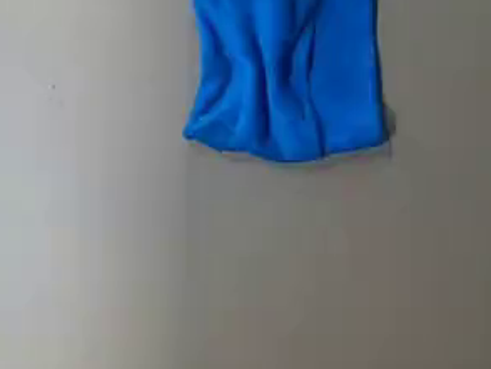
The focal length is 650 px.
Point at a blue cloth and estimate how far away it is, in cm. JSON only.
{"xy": [288, 92], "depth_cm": 52.5}
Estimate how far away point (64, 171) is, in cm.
56.3
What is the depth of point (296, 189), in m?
0.556
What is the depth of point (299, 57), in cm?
52.1
